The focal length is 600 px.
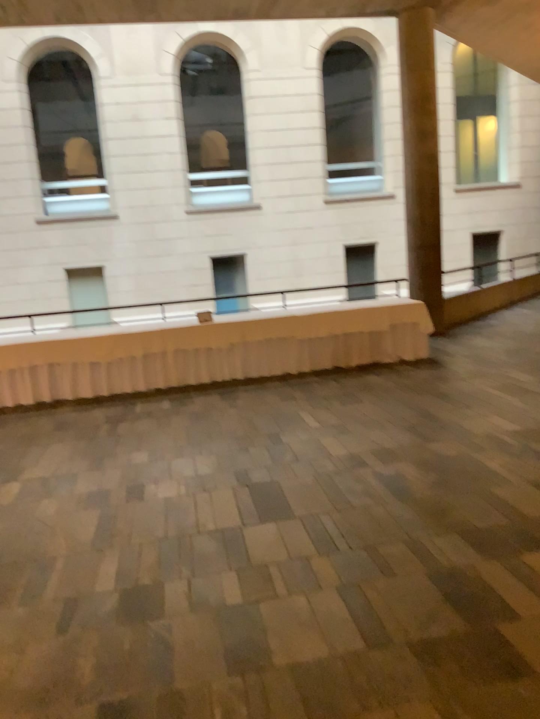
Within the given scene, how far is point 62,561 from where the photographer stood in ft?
10.6

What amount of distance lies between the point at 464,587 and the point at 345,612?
1.83 feet

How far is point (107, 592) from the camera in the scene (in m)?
2.88

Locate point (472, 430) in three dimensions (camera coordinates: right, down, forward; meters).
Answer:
(1.63, 0.63, 4.79)

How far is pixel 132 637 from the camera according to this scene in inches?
98.6

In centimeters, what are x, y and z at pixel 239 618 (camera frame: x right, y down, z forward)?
(-13, 115, 257)

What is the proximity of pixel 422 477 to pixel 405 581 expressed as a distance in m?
1.27

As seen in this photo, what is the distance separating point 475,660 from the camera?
2.19 metres

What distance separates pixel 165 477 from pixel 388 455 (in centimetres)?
164

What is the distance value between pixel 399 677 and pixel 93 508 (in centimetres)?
239

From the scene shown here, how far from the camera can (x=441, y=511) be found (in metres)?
3.43

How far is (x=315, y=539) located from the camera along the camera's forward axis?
127 inches

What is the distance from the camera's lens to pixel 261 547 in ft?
10.5

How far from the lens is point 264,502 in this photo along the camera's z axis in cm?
376

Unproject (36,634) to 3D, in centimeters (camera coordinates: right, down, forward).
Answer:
(-100, 122, 258)

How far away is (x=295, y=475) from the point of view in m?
4.19
